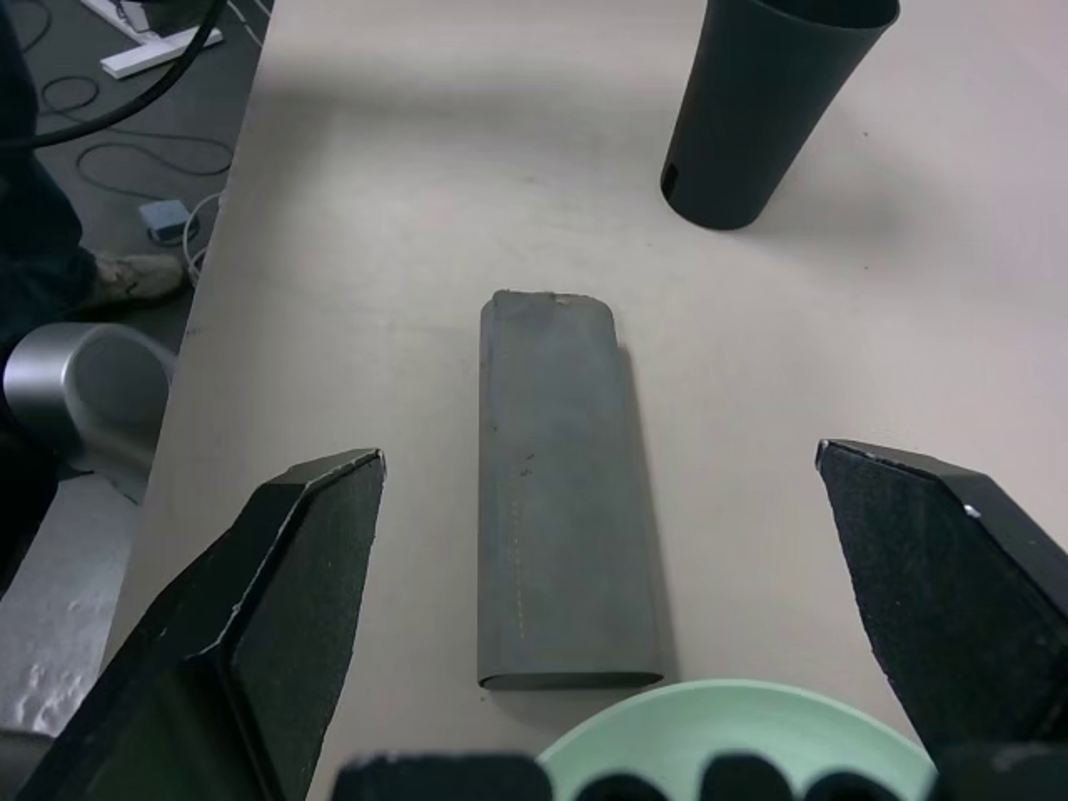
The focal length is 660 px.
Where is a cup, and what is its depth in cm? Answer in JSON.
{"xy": [758, 104], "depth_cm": 28.0}
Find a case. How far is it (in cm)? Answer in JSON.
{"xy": [561, 486], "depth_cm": 22.1}
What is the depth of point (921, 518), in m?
0.077
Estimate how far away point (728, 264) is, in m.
0.310
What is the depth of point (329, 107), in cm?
33.0
